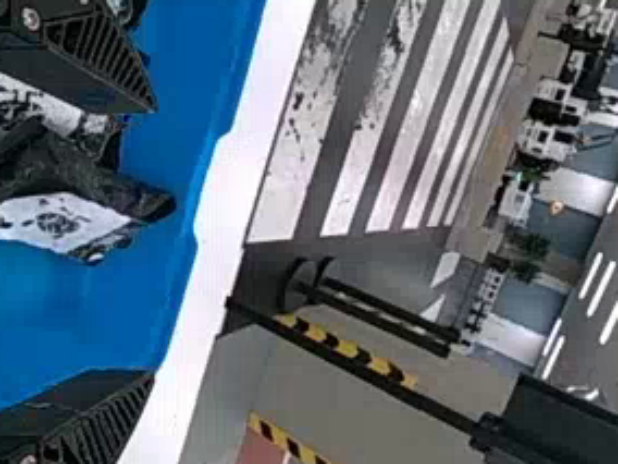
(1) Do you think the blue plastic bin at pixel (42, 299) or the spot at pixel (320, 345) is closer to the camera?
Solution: blue plastic bin at pixel (42, 299)
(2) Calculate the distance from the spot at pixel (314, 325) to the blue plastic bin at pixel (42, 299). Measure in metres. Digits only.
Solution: 2.30
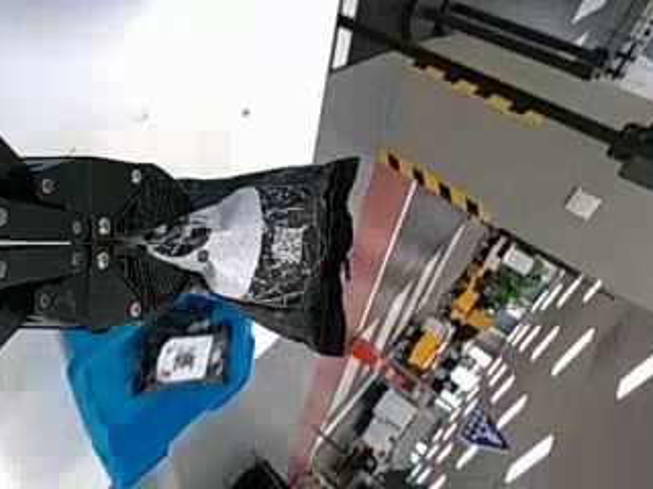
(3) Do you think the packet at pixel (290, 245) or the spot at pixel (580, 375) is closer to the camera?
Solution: packet at pixel (290, 245)
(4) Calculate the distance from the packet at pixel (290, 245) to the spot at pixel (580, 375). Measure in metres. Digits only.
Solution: 6.21
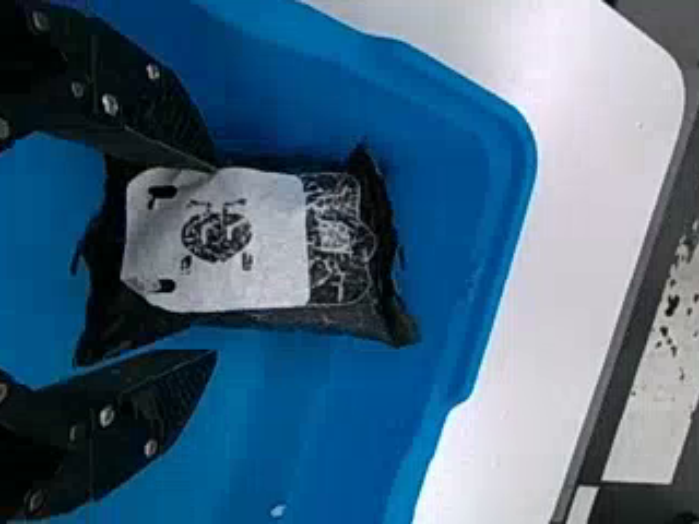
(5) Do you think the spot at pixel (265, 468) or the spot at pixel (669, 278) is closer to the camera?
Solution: spot at pixel (265, 468)
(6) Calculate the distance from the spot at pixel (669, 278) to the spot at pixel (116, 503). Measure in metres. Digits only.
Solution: 1.73
